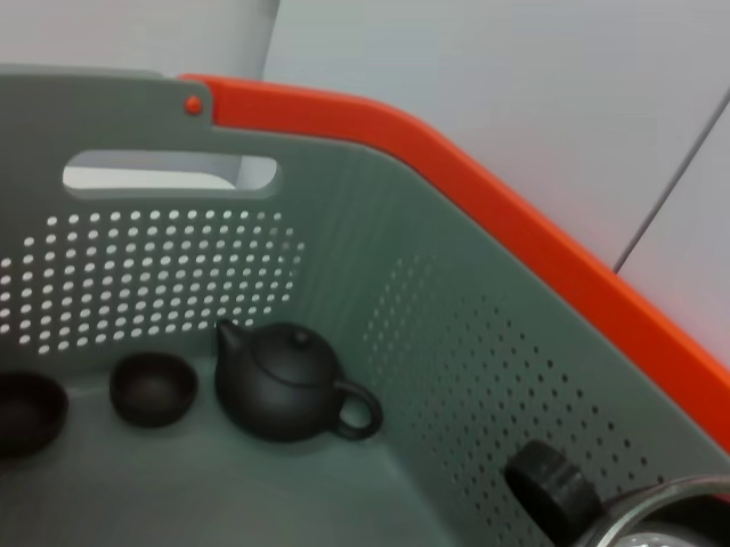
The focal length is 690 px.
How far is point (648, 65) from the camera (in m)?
0.33
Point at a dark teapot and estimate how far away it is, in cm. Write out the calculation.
Position in the image: (285, 385)
Endpoints: (215, 379), (351, 384)
Size in the image = √((351 − 215)² + (384 − 379)²) = 136 px
Actual size ≈ 8.0 cm
Depth = focal length × actual size / size in the image = 690 × 8.0 / 136 = 40.6 cm
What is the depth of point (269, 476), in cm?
38.7
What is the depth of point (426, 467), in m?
0.40
